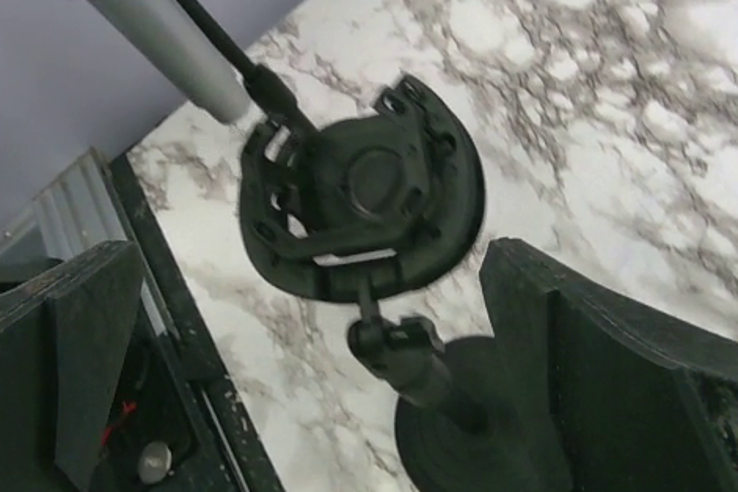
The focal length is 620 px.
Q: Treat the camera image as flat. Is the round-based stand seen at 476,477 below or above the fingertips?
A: below
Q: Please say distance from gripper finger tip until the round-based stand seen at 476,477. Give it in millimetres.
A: 276
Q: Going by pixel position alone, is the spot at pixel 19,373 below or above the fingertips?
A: below
